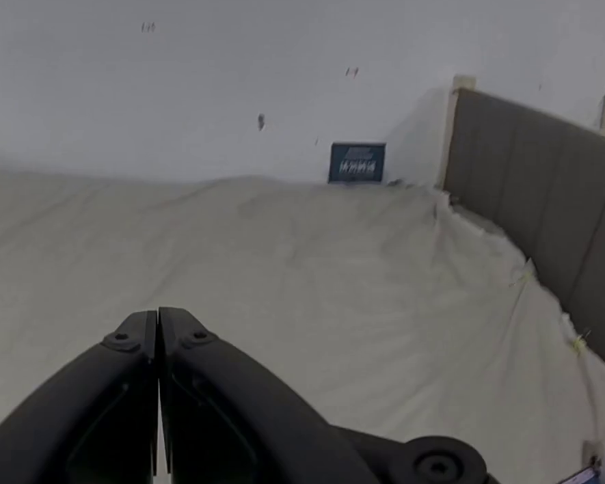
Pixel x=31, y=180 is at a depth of 96.6 centimetres.
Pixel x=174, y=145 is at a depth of 111.4 centimetres.
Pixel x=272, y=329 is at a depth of 60.2 centimetres.
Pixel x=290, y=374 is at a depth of 52.8 centimetres.
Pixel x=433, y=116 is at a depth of 119.6 centimetres.
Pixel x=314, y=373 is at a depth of 53.6 centimetres.
